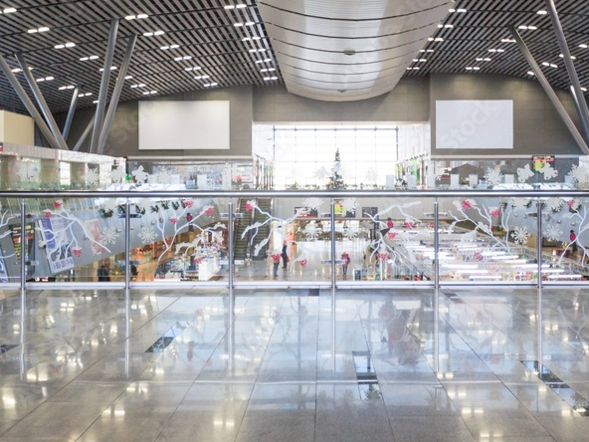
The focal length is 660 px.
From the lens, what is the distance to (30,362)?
4.15 meters

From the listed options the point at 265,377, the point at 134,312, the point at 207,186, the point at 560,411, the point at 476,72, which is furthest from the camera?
the point at 476,72

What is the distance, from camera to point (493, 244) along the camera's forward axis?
21.6 ft

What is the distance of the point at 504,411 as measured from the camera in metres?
3.17

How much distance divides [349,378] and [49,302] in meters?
3.45

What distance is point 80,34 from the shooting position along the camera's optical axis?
24038 millimetres

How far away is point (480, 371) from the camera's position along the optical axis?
3.82 m

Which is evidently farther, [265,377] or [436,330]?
[436,330]

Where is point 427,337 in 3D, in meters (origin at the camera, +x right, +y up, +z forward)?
(0.94, -0.82, 4.63)

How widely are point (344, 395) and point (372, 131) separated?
130 feet

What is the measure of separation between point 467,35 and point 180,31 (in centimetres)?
1217

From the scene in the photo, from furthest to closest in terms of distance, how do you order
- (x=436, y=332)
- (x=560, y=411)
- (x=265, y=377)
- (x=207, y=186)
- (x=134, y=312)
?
1. (x=207, y=186)
2. (x=134, y=312)
3. (x=436, y=332)
4. (x=265, y=377)
5. (x=560, y=411)

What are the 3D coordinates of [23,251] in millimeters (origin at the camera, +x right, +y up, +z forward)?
(-2548, -279, 6359)

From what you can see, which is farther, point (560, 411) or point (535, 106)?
point (535, 106)

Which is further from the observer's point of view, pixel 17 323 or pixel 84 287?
pixel 84 287

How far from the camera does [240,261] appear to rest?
6.38 metres

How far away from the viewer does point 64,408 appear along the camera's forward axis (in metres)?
3.34

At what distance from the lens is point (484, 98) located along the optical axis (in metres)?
37.8

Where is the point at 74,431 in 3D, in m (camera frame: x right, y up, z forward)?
(-0.98, -0.93, 3.03)

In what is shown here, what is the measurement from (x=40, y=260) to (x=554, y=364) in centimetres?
490

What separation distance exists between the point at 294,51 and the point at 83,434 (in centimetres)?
2462

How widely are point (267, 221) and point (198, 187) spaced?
1.04 meters

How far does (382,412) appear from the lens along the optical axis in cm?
318
